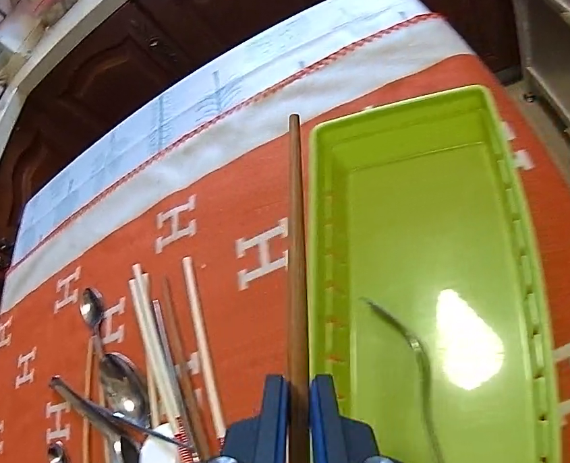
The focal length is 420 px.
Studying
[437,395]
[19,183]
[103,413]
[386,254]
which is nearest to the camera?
[437,395]

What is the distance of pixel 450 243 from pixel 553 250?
63 mm

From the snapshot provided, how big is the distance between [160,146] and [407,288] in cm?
33.2

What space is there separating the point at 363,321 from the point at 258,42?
37.0cm

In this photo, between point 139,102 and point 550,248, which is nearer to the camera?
point 550,248

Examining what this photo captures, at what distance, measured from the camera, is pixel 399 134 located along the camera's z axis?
0.260 m

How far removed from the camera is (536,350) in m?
0.157

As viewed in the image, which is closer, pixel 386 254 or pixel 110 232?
pixel 386 254

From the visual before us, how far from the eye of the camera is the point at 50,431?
1.105 ft

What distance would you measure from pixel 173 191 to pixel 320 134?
7.16 inches

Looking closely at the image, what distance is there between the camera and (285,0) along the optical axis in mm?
764

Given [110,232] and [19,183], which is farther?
[19,183]

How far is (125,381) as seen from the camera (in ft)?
0.951

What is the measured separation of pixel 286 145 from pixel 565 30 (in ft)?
2.222

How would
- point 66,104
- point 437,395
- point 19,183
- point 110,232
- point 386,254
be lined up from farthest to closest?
point 66,104 → point 19,183 → point 110,232 → point 386,254 → point 437,395

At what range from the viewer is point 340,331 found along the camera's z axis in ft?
0.742

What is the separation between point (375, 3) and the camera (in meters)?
0.396

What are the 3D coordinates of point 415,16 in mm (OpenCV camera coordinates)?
(124, -215, 354)

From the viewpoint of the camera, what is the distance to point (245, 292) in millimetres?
292

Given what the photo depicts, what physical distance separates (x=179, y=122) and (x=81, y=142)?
638 mm

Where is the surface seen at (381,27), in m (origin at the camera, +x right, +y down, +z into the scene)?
(0.092, -0.204, 0.365)

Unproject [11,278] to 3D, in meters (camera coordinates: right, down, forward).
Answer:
(-0.416, 0.059, 0.526)

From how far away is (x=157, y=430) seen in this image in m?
0.264
